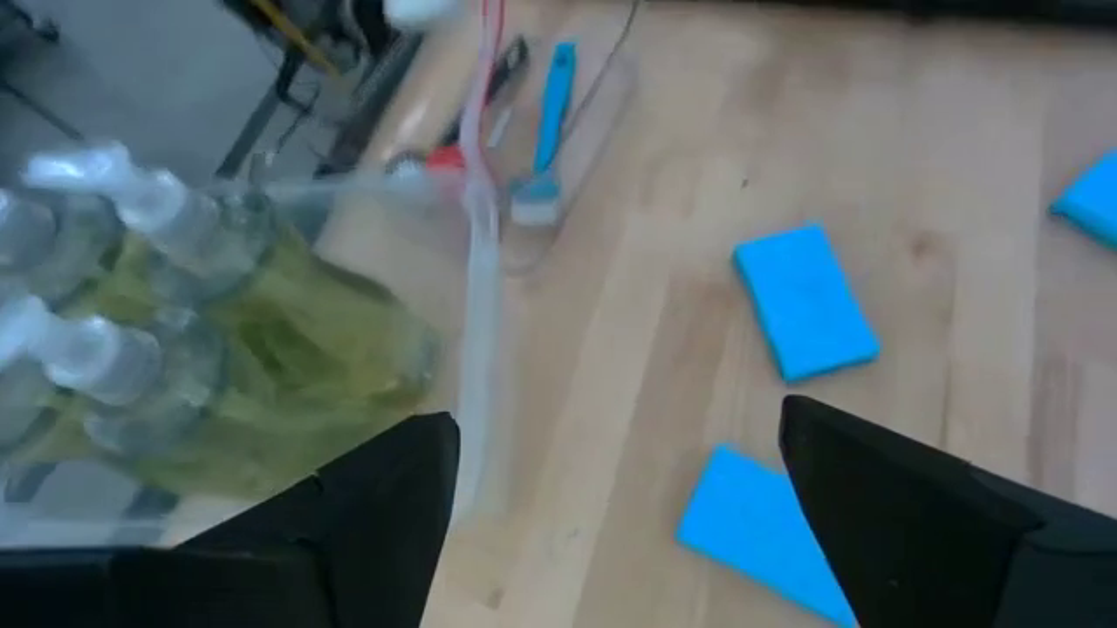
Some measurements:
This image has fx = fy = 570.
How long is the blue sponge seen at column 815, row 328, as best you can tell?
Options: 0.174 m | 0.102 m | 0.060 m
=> 0.102 m
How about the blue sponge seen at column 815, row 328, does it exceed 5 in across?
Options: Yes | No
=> No
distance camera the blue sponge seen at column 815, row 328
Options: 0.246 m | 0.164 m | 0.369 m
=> 0.369 m
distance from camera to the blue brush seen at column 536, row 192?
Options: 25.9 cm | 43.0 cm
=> 43.0 cm
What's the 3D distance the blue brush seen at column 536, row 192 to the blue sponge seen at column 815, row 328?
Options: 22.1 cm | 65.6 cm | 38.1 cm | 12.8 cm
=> 22.1 cm
